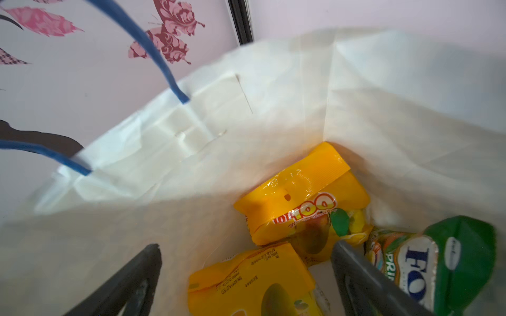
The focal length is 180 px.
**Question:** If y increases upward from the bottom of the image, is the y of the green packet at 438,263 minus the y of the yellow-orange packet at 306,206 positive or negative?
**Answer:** Negative.

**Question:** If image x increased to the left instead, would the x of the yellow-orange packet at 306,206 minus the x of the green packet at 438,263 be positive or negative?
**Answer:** Positive.

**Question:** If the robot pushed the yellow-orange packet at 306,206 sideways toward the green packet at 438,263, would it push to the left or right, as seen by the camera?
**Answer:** Right.

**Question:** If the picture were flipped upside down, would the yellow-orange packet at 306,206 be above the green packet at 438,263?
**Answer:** No.

